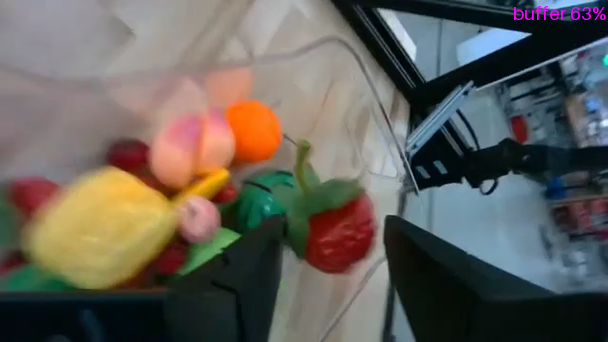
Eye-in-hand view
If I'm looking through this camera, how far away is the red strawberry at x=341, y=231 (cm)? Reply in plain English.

The distance between the lens and the red strawberry at x=341, y=231 is 10.2 centimeters.

